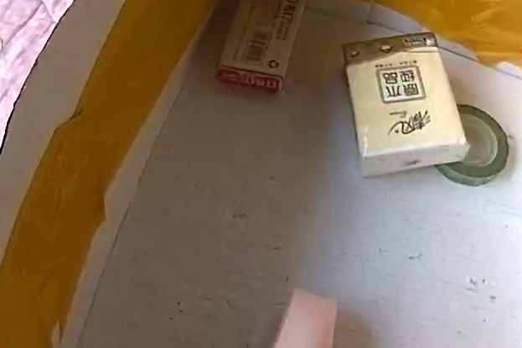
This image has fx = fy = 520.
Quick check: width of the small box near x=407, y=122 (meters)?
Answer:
0.052 m or so.
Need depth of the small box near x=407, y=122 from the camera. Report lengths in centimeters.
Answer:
Approximately 25.1 cm.
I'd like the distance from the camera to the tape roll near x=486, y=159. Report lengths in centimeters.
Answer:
Maybe 27.7 cm.
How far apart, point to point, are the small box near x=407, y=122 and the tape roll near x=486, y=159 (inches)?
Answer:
roughly 2.2 in
